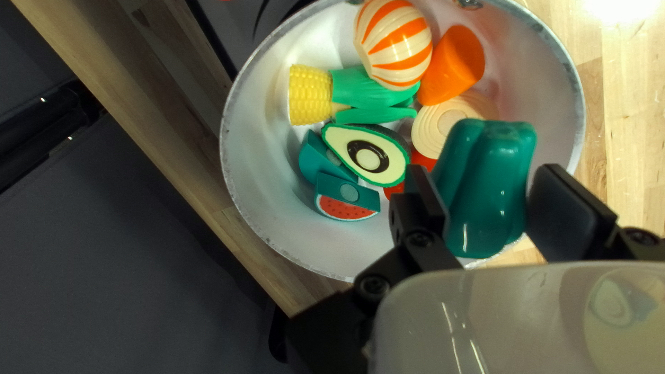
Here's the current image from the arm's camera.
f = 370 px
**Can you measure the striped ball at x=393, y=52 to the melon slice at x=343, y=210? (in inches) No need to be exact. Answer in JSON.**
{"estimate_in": 5}

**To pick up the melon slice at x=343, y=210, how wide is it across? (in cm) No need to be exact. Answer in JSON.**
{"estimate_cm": 3}

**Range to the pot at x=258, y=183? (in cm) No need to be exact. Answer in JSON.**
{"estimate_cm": 24}

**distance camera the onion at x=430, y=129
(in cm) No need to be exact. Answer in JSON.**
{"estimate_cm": 24}

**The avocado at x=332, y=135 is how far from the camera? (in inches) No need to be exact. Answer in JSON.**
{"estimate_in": 10}

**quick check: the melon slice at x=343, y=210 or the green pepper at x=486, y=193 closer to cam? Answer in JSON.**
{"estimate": "green pepper"}

